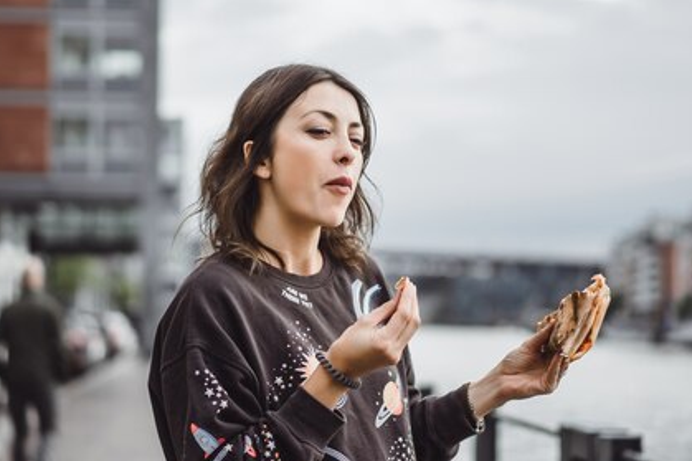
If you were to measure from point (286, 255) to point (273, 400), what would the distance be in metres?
0.29

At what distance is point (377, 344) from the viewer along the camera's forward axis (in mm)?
2216

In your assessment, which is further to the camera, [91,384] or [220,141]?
[91,384]

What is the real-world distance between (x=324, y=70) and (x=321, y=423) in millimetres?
611

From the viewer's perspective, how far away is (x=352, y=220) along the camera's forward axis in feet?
9.41

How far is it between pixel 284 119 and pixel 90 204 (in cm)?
5450

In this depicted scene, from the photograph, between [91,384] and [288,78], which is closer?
[288,78]

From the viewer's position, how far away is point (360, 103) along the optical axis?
2615 mm

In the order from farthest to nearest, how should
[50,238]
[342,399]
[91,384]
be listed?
[50,238]
[91,384]
[342,399]

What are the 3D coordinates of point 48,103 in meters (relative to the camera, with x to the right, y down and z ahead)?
(-9.21, -3.94, 49.41)

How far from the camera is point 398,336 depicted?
2.22 meters

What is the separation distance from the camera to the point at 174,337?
7.93 feet

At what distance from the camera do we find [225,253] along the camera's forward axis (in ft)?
8.32

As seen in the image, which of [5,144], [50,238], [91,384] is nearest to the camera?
[91,384]

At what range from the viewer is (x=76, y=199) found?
50.5 metres

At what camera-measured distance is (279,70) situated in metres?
2.59

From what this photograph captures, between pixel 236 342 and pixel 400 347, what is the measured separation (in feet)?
0.98

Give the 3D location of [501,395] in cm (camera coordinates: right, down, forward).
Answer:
(26, 28, 271)

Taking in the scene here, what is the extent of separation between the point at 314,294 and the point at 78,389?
3132cm

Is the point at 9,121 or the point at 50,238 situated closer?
the point at 9,121

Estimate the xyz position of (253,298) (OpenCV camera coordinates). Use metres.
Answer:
(-0.14, 0.10, 2.43)

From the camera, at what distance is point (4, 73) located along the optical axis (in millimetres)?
49369

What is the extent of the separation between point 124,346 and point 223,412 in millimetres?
62773
